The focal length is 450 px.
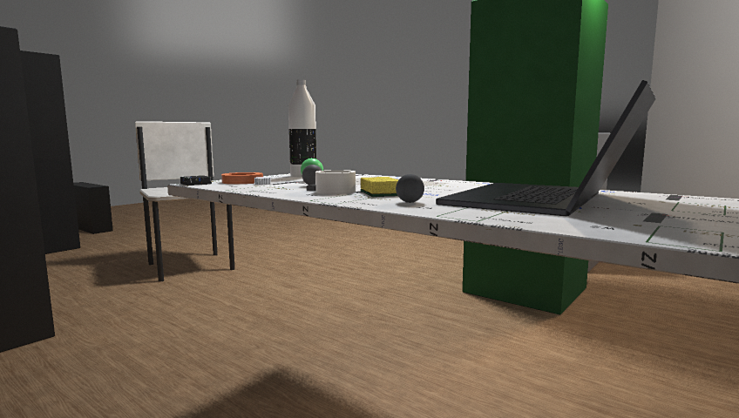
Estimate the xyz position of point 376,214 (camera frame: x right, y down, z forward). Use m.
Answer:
(0.012, 0.010, 0.795)

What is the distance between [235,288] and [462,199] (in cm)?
172.0

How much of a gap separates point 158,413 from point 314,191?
0.783m

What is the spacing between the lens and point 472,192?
94.6 cm

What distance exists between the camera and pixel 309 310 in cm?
198.9

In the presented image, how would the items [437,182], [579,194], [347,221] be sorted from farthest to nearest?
[437,182]
[347,221]
[579,194]

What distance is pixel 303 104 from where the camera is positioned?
1.431 meters

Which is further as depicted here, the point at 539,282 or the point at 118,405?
the point at 539,282

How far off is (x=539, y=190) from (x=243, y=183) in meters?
0.772

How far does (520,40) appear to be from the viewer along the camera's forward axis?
74.07 inches

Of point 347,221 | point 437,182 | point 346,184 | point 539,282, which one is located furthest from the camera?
point 539,282

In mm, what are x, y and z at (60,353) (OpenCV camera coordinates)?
(-1099, 516, 1598)

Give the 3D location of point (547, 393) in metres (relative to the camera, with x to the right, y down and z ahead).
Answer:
(0.534, 0.552, 1.344)

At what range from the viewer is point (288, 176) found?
4.883 ft

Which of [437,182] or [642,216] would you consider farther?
[437,182]

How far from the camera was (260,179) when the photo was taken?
1.227m

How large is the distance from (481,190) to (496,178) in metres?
1.089

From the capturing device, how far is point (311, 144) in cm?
146.4

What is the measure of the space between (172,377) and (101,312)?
77.3cm

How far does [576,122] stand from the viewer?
1821 millimetres

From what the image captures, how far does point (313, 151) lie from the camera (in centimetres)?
147.3

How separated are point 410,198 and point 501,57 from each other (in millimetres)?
1339
